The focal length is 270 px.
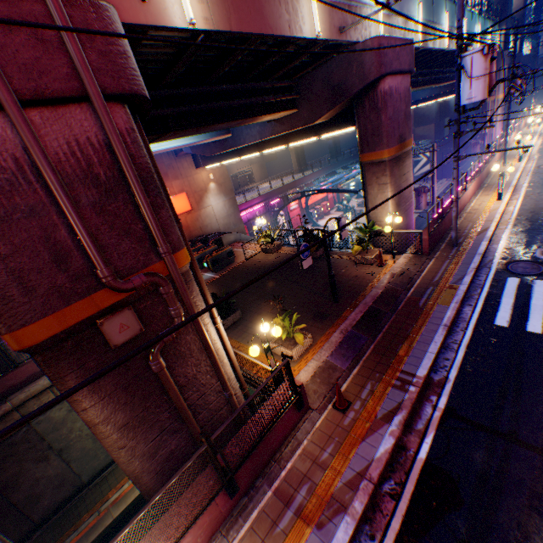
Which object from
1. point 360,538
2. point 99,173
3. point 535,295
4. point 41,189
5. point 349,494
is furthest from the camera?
point 535,295

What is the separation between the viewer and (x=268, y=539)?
5.18m

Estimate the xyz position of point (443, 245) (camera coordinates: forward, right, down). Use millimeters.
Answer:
(13672, 8652, -1303)

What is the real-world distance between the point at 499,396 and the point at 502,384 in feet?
1.37

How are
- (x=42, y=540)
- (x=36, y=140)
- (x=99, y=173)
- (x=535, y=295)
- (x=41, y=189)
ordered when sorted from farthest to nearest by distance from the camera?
(x=42, y=540)
(x=535, y=295)
(x=99, y=173)
(x=41, y=189)
(x=36, y=140)

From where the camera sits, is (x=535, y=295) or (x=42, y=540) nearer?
(x=535, y=295)

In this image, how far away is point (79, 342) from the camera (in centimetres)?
468

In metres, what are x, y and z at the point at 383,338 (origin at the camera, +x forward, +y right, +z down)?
(9.03, 3.74, 2.24)

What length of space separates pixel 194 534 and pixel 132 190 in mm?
6425

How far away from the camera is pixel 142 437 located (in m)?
5.68

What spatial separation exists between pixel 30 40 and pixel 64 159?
1526mm

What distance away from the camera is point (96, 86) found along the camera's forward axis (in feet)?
13.6

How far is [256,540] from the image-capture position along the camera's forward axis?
205 inches

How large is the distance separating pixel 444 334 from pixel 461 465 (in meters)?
3.87

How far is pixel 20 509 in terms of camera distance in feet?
38.3

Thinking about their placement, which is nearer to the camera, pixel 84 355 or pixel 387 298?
pixel 84 355

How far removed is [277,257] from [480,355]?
11.6 m

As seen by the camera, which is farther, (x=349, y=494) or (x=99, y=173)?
(x=349, y=494)

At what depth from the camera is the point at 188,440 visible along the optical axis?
257 inches

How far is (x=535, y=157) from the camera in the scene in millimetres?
24172

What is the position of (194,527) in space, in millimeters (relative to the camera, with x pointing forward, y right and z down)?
(5051, -1428, 4759)

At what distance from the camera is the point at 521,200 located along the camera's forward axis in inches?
656

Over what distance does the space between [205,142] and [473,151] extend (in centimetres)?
3094
